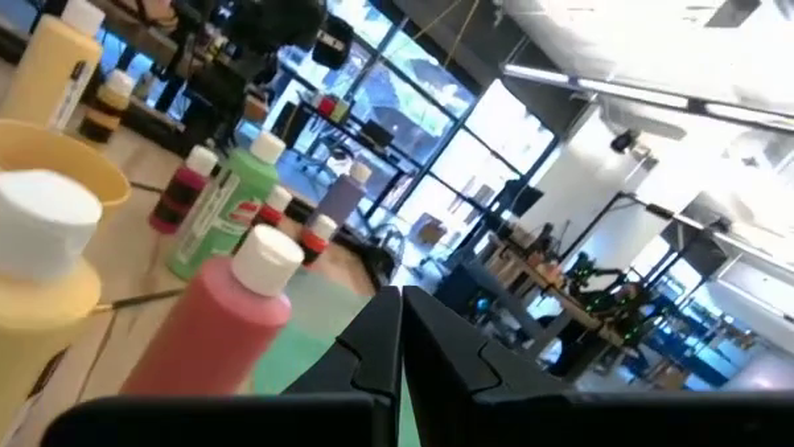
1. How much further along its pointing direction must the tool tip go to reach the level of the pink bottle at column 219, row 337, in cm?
6.4 centimeters.
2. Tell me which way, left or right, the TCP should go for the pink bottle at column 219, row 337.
Left.
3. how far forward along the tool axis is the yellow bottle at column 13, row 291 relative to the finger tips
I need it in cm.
1.0 centimeters.
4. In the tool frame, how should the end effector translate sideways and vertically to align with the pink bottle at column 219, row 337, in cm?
Left: 7.6 centimeters, down: 5.3 centimeters.
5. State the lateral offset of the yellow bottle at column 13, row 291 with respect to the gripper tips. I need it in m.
Left: 0.110 meters.
